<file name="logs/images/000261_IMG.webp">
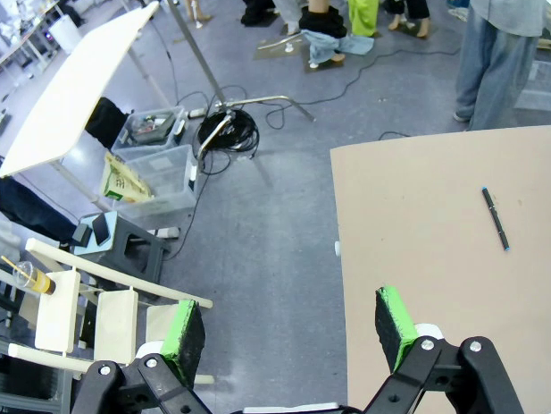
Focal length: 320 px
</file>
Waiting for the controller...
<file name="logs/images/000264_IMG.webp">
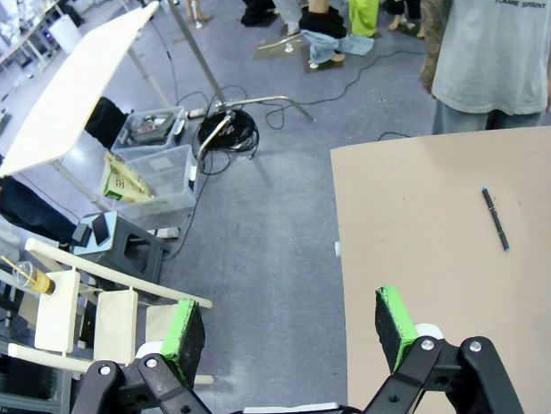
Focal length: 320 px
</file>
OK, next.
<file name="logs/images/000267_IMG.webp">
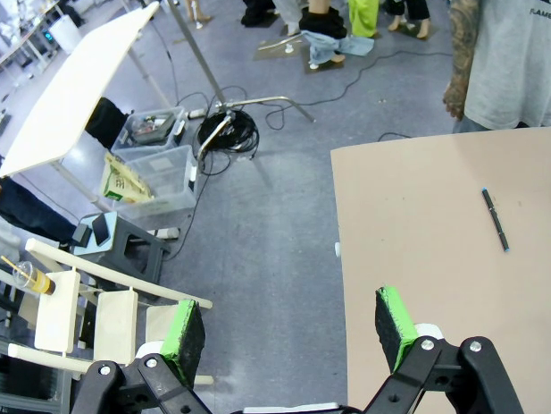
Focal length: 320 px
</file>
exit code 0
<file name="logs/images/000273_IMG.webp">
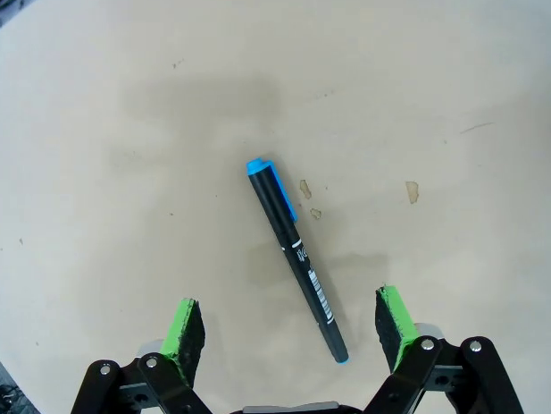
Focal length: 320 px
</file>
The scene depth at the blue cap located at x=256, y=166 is 0.15 m.
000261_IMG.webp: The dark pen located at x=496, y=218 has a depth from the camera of 0.50 m.
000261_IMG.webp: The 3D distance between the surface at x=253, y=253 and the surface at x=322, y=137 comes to 0.77 m.
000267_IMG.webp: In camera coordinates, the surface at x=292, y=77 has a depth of 2.16 m.
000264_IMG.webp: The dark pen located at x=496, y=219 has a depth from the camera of 0.50 m.
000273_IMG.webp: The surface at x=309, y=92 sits 0.15 m from the camera.
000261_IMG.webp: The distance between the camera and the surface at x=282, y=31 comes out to 2.50 m.
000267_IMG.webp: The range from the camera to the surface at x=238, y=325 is 1.41 m.
